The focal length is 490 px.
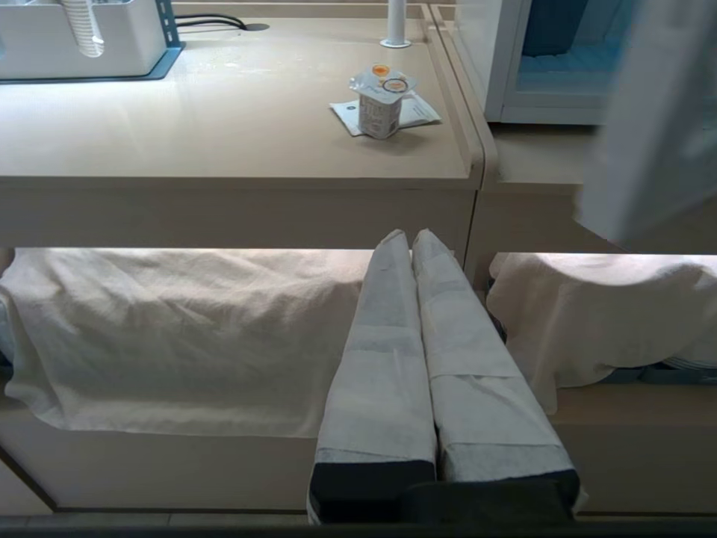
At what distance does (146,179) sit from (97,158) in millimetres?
82

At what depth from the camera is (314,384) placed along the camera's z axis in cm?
85.0

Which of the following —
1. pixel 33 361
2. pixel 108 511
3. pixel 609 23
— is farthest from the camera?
pixel 108 511

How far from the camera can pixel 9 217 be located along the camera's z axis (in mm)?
567

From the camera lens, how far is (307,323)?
2.706 feet

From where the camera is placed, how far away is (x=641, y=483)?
39.10 inches

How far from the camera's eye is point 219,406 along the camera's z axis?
87.2 cm

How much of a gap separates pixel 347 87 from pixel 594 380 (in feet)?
2.217

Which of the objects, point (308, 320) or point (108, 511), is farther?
point (108, 511)

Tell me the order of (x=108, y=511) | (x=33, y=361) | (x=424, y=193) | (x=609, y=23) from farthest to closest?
1. (x=108, y=511)
2. (x=33, y=361)
3. (x=609, y=23)
4. (x=424, y=193)

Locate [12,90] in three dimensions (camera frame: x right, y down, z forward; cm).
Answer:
(-51.0, -26.4, 72.5)

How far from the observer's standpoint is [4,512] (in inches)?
42.48

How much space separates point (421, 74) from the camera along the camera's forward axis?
2.543 feet

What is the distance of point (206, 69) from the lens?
2.614 ft

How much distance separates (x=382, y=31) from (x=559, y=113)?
0.512 metres

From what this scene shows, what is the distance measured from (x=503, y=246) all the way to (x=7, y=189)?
1.873ft

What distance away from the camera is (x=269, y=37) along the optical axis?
3.084 ft

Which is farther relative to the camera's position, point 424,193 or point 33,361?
point 33,361

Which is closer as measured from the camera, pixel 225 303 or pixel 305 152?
pixel 305 152

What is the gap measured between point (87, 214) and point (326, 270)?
1.240 ft

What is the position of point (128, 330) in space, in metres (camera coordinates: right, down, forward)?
(-0.403, 0.108, 0.858)

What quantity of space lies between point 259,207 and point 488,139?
0.266 meters

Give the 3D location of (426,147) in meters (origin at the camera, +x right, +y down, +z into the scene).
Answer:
(0.080, -0.144, 0.577)
